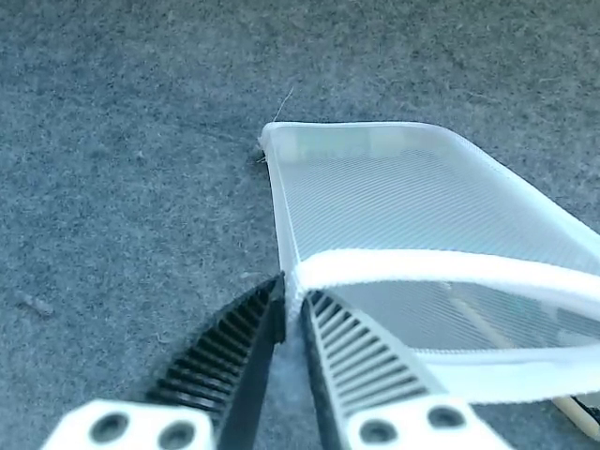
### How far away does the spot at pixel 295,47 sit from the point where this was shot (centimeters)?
Approximately 31.9 cm.

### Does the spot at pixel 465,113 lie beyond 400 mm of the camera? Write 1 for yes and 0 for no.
0

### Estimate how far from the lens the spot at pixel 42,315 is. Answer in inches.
About 11.3 in.

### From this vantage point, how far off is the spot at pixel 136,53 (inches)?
It's roughly 12.6 in from the lens.

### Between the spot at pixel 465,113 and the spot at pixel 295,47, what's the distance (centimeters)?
Just about 13.5 cm.

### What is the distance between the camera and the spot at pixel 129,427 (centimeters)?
Around 7.2 cm.

